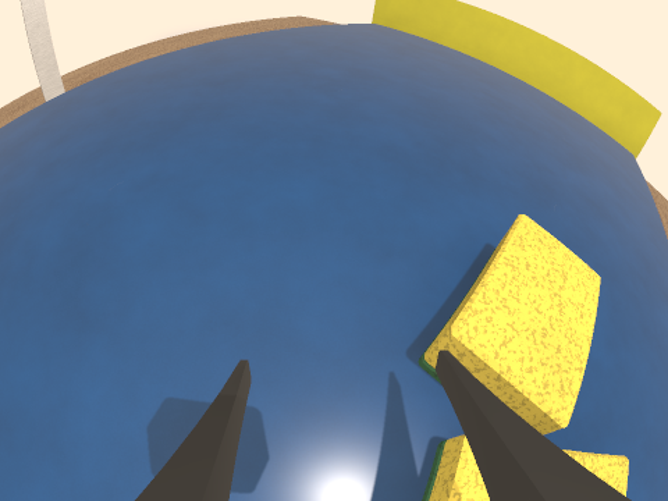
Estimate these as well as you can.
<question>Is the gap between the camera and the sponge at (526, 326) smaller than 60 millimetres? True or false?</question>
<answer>false</answer>
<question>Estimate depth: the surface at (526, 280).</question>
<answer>approximately 128 millimetres</answer>
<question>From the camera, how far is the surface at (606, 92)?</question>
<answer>approximately 483 millimetres</answer>
